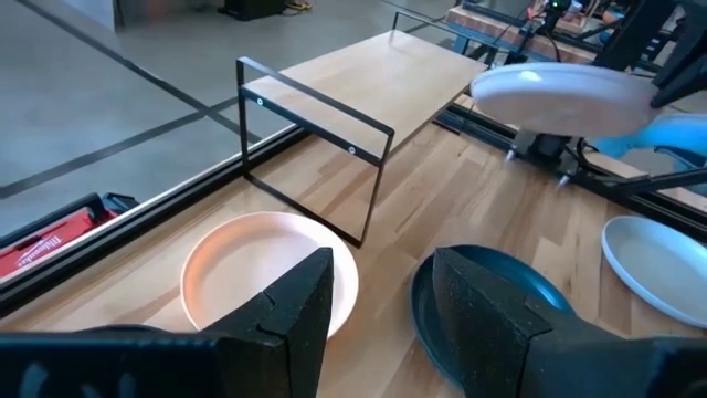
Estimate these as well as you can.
Prompt: Toward which side edge of the image should the black plate located at (492, 259) be moved to line up with the gripper?
Response: left

Prompt: Tell me: right or left, which direction moves the gripper toward the pale plate located at (246, 253)?
Response: left

Prompt: Is a 27 inches forward movement of the gripper going to overshoot the black plate located at (492, 259) with the fingertips?
Response: yes

